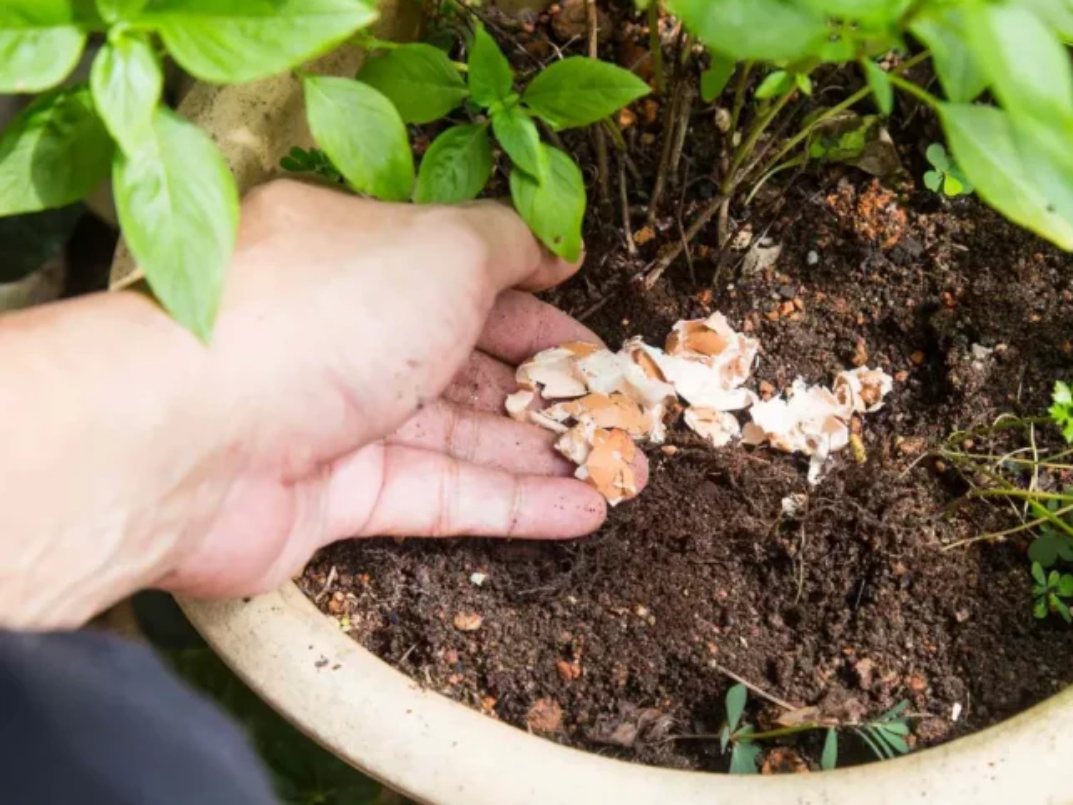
Q: I'm about to grab the green leaf near (179, 219). How wide is it?
A: 3.7 cm
Q: how long is the green leaf near (179, 219) actually, not in the image
A: 7.3 cm
